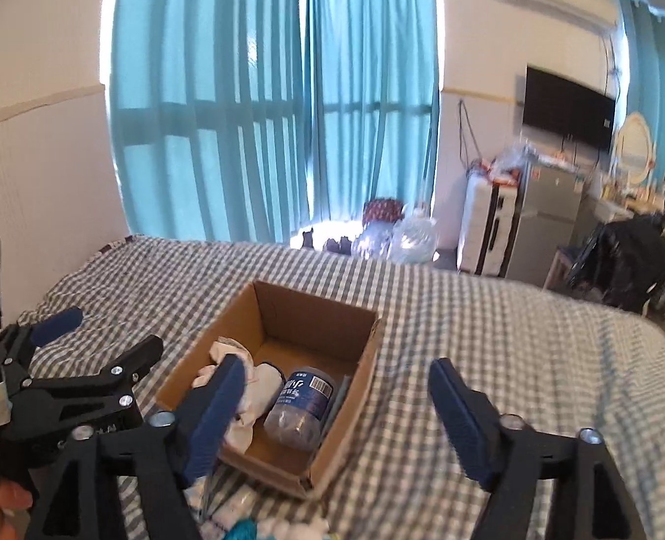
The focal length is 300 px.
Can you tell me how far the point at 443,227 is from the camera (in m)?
2.111

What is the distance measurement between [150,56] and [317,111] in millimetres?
1445

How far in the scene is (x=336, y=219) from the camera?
2431mm

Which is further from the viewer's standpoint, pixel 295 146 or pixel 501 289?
pixel 295 146

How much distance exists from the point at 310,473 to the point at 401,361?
0.237 meters

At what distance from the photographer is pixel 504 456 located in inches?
2.42

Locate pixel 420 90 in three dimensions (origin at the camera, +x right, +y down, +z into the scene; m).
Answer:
(0.609, -1.260, 1.791)

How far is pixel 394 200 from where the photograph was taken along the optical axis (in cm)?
220.3

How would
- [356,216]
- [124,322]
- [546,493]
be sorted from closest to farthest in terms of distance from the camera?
[546,493] → [124,322] → [356,216]

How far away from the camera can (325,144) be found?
2.135 meters

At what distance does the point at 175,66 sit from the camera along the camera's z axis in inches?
32.94

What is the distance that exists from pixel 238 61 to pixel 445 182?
1530mm

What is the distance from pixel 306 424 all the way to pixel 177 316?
34.0 cm

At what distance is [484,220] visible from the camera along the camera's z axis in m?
1.580

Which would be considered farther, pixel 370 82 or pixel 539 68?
pixel 370 82

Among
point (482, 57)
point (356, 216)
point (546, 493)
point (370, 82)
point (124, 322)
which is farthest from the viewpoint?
point (356, 216)

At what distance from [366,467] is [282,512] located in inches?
4.28

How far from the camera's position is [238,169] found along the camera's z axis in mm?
1368

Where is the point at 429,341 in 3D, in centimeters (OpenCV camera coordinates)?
(14.4, 10.5, 42.4)

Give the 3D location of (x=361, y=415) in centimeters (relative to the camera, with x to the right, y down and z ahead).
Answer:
(3.6, 18.1, 34.5)

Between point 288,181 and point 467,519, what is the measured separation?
1.955 meters

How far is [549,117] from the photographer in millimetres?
1406

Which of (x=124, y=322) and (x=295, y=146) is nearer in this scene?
(x=124, y=322)
